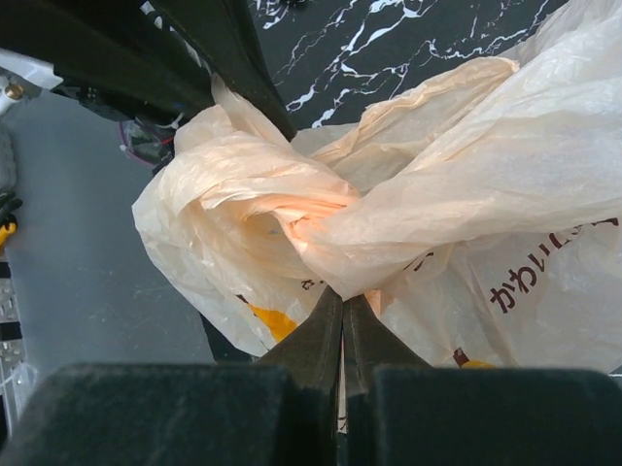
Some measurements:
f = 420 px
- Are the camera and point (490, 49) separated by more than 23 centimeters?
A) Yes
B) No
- A) Yes
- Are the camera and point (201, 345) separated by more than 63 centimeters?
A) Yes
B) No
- B) No
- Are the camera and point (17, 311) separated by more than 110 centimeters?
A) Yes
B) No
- B) No
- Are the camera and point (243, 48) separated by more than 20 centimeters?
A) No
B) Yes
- A) No
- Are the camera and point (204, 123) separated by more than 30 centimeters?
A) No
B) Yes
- A) No
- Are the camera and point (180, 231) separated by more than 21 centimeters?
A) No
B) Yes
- A) No
